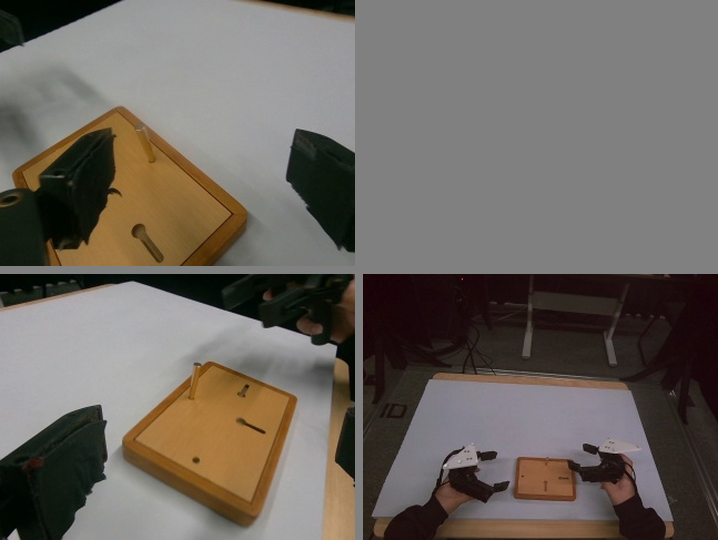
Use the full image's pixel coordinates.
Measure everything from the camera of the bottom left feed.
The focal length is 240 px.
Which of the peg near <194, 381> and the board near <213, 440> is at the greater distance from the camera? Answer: the peg
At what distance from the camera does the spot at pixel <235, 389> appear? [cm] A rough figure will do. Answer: 27 centimetres
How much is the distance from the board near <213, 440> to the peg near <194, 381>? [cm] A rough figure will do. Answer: 7 centimetres
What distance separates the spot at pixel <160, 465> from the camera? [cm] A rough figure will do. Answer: 18 centimetres
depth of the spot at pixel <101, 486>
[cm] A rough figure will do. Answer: 19 centimetres
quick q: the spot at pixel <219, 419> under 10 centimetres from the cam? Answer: no
